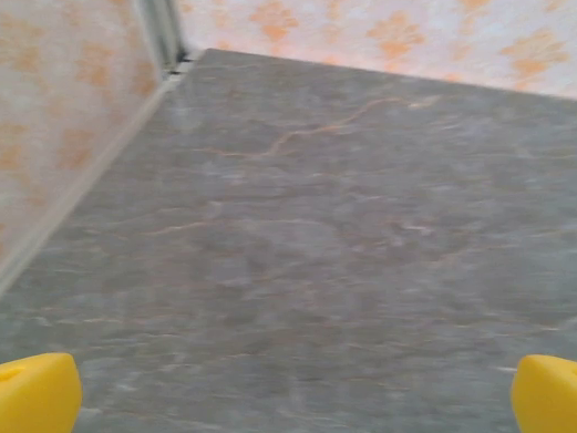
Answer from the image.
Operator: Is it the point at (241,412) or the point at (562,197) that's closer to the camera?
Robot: point at (241,412)
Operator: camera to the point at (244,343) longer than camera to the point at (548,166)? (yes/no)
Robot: No
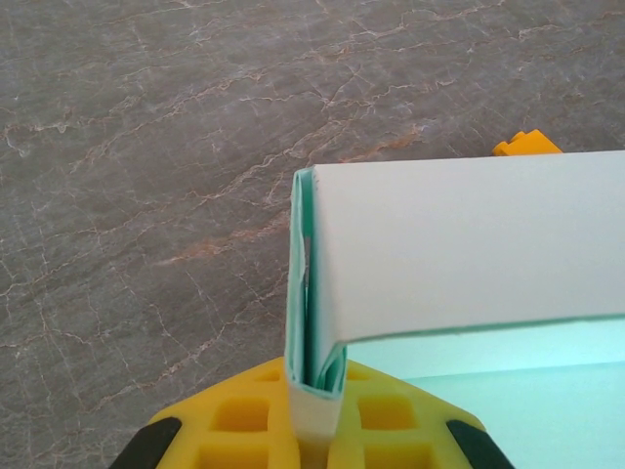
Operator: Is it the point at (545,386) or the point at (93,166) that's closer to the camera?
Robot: point at (545,386)
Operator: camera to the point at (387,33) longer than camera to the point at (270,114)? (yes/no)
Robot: Yes
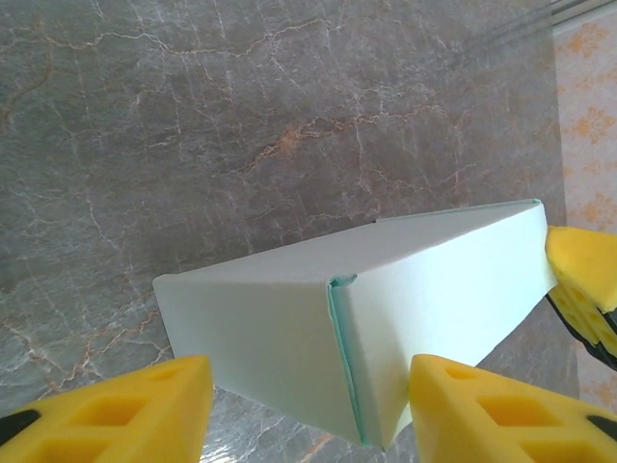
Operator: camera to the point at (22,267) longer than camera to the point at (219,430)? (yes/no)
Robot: No
